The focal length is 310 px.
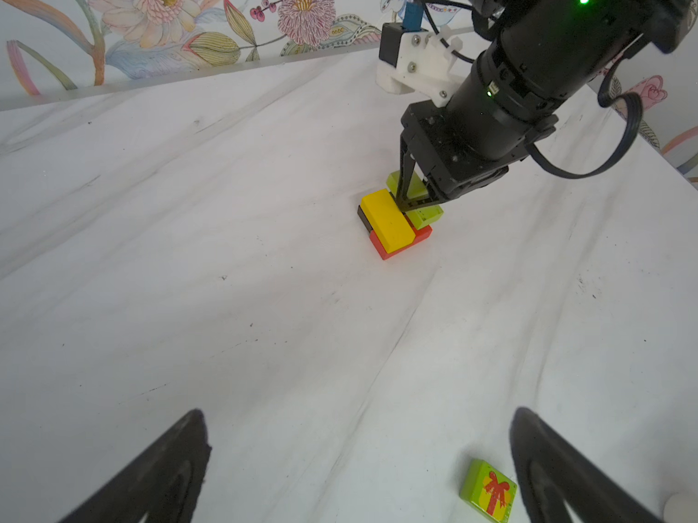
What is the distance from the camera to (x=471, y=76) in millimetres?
199

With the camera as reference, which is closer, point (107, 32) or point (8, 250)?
point (8, 250)

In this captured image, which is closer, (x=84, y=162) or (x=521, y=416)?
(x=521, y=416)

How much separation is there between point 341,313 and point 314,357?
0.044m

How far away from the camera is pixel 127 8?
0.374m

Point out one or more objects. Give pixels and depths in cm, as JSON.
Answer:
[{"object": "red block", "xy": [422, 233], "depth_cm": 32.4}, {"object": "yellow block", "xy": [386, 220], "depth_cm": 30.8}]

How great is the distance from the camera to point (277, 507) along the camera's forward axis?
9.10 inches

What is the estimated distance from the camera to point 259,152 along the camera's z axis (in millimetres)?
370

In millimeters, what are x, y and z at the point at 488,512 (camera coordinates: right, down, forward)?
(100, 167, 222)

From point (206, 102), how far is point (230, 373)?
32.0cm

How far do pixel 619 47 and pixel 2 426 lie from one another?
44.8 cm

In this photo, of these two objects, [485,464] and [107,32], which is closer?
[485,464]

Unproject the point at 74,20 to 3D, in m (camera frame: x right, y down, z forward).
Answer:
(-0.319, -0.263, 0.364)

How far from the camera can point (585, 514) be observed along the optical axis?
6.4cm

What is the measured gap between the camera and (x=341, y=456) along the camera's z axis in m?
0.247

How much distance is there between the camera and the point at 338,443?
251 millimetres

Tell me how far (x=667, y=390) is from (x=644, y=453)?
68 mm

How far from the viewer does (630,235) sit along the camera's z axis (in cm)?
36.4
